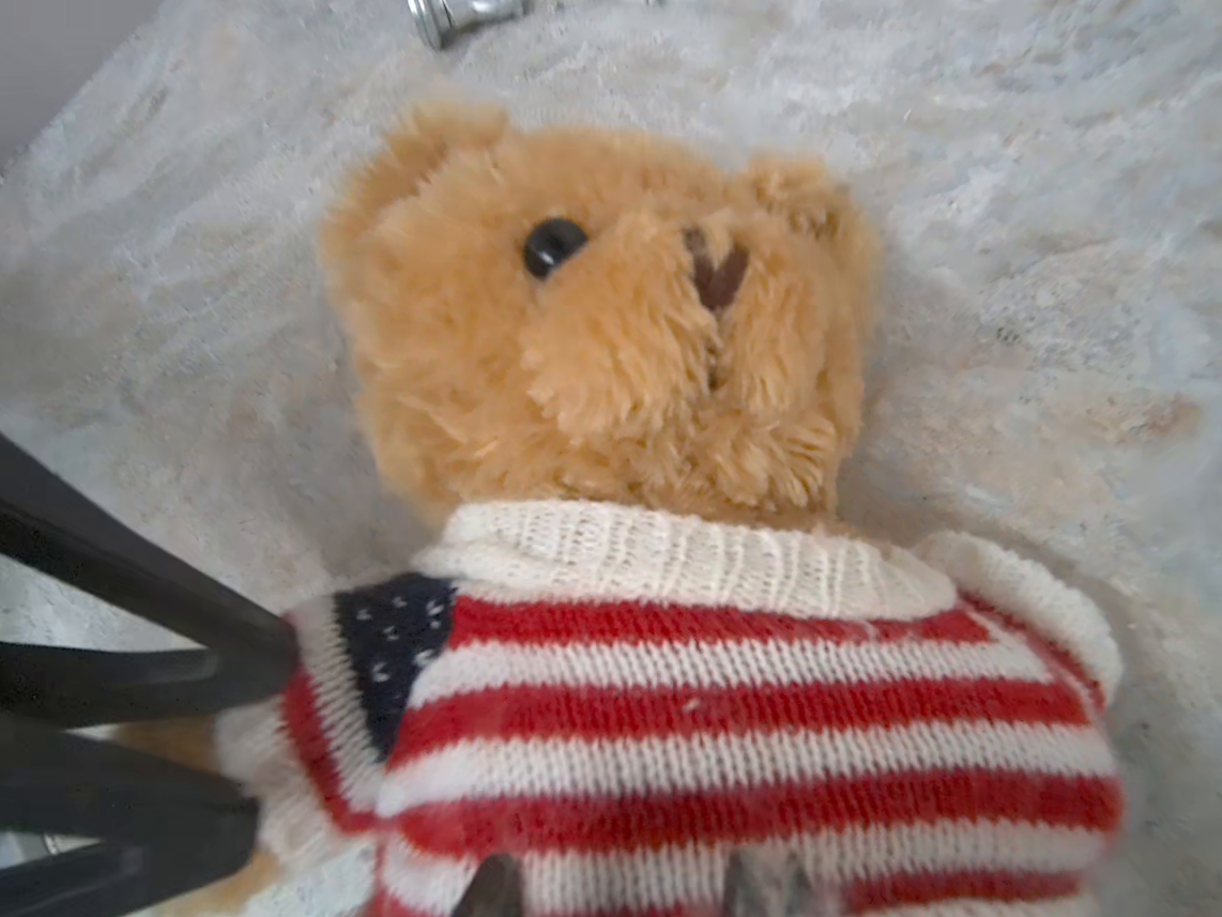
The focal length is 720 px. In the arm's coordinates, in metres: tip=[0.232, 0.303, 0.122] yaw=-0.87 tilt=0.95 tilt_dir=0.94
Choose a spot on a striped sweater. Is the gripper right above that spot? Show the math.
Striped sweater: at (730, 724)
Spot straight below the gripper: (631, 891)
Offset right in the image ≈ 0.015 m
Offset up in the image ≈ 0.023 m
Image right, in the arm's axes = (cos(yaw), sin(yaw)) = (cos(-0.87), sin(-0.87)) = (0.645, -0.764)
Image up, in the arm's axes = (-sin(yaw), cos(yaw)) = (0.764, 0.645)
Move = offset right × image right + offset up × image up = 0.015 × (0.645, -0.764) + 0.023 × (0.764, 0.645) = (0.027, 0.003) m
Target = tip + move = (0.232, 0.303) + (0.027, 0.003) = (0.259, 0.306) m
Length of the move = √(0.027² + 0.003²) = 0.027 m
Lined up (within 0.02 m)? 0.027 ≥ 0.02, so no
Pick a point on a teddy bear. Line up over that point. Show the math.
Teddy bear: at (596, 323)
Spot straight below the gripper: (631, 891)
Offset right in the image ≈ -0.002 m
Offset up in the image ≈ 0.088 m
Image right, in the arm's axes = (cos(yaw), sin(yaw)) = (cos(-0.87), sin(-0.87)) = (0.645, -0.764)
Image up, in the arm's axes = (-sin(yaw), cos(yaw)) = (0.764, 0.645)
Move = offset right × image right + offset up × image up = -0.002 × (0.645, -0.764) + 0.088 × (0.764, 0.645) = (0.066, 0.058) m
Target = tip + move = (0.232, 0.303) + (0.066, 0.058) = (0.298, 0.361) m
Length of the move = √(0.066² + 0.058²) = 0.088 m
Lined up before the move (within 0.02 m)? 0.088 ≥ 0.02, so no
